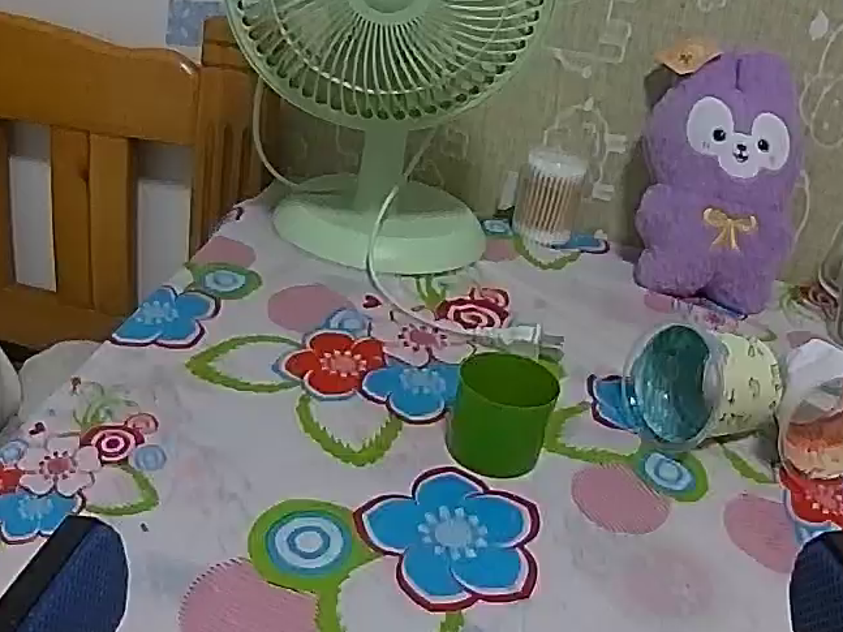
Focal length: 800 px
**Depth-wise, which is further back, the green cup @ x=506, y=412 or the cotton-swab box @ x=554, y=194?**
the cotton-swab box

**Does a 1 inch opening suffice to grasp the green cup @ x=506, y=412 across its width? (Y/N)**
N

**Would you say the green desk fan @ x=388, y=38 or the purple plush toy @ x=714, y=194 is farther from the camera?**
the purple plush toy

**What's the camera's distance to the cream patterned cup @ x=708, y=399? (in inches) No need to be exact.**
17 inches

